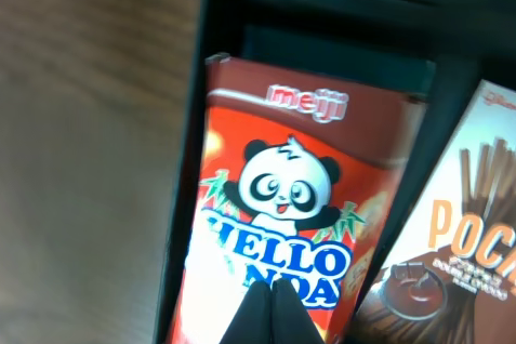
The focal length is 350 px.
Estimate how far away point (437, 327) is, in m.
0.177
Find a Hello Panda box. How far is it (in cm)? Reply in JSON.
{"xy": [311, 134], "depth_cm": 11.6}
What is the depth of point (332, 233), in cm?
12.3
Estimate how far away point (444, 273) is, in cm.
17.1
